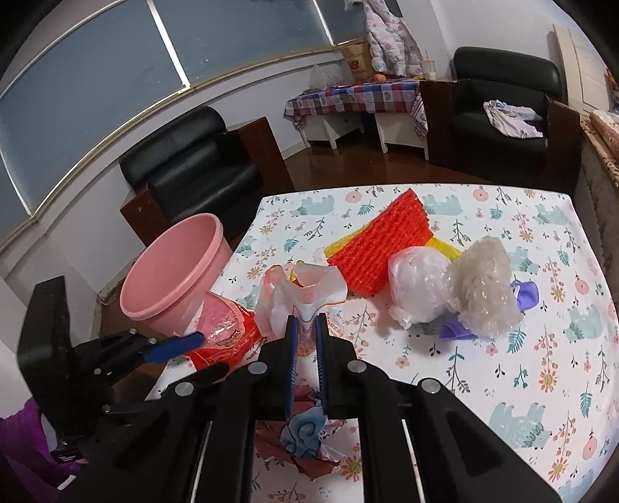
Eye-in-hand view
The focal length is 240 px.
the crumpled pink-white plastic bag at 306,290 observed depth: 13.7 cm
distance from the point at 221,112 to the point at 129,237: 124.5 cm
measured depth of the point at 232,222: 125.3 cm
